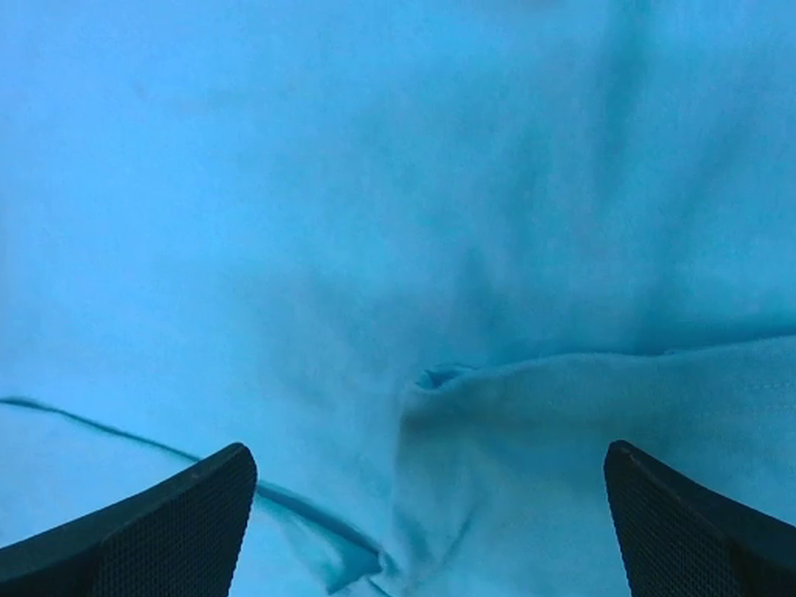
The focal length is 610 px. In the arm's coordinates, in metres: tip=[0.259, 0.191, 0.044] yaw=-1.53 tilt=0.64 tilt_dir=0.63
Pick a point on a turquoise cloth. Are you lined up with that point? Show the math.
Turquoise cloth: pixel (613, 216)
Going straight down, the gripper lands at: (467, 412)
Gap right in the picture ~ 0.036 m
Gap up in the picture ~ 0.056 m
Picture right, in the arm's axes = (cos(yaw), sin(yaw)) = (cos(-1.53), sin(-1.53)) = (0.041, -0.999)
Picture up, in the arm's axes = (-sin(yaw), cos(yaw)) = (0.999, 0.041)
Move = gap right * picture right + gap up * picture up = 0.036 * (0.041, -0.999) + 0.056 * (0.999, 0.041) = (0.057, -0.034) m
New position = tip + move = (0.259, 0.191) + (0.057, -0.034) = (0.316, 0.157) m
Distance to move = sqrt(0.057**2 + (-0.034)**2) = 0.066 m
Lined up (within 0.02 m)? 0.066 >= 0.02, so no
